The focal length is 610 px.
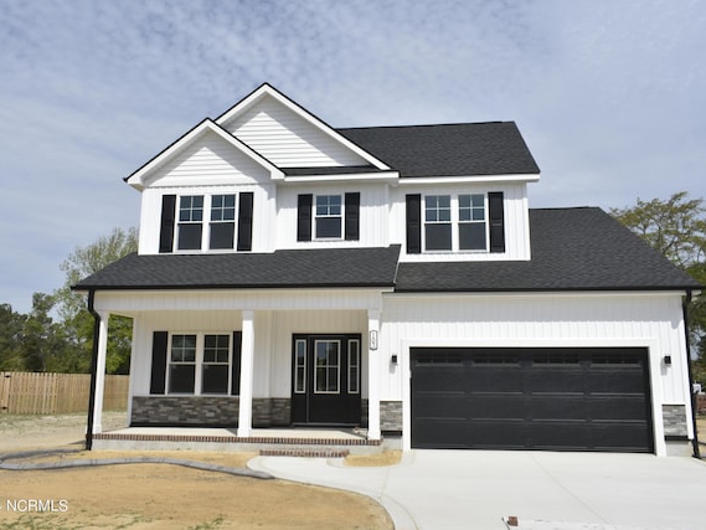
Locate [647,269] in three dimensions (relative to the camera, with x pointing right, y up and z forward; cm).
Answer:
(692, -12, 1440)

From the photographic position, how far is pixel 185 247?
16223 millimetres

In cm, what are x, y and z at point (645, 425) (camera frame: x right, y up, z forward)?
(651, -355, 1360)

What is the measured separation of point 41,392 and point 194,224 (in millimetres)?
14645

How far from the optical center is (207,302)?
46.5 feet

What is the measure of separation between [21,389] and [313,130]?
58.4 feet

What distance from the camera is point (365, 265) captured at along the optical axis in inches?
575

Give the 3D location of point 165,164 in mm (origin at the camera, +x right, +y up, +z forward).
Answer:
(-5010, 2689, 16380)

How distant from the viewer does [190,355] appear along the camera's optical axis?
16.1 m

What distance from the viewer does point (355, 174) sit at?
1591cm

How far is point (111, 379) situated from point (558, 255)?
2165 cm

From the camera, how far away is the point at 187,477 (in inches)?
413

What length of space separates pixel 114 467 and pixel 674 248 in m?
26.5

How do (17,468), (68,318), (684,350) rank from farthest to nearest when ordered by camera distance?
(68,318) > (684,350) > (17,468)

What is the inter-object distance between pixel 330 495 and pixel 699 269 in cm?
2395

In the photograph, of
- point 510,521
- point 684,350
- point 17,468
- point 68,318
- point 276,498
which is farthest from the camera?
point 68,318

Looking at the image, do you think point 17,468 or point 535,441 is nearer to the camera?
point 17,468

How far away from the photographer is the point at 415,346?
14319mm

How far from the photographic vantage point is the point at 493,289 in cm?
1398

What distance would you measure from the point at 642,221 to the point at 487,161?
643 inches

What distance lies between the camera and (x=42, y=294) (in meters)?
47.6

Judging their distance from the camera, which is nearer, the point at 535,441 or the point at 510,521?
the point at 510,521

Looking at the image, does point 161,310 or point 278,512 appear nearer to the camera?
point 278,512
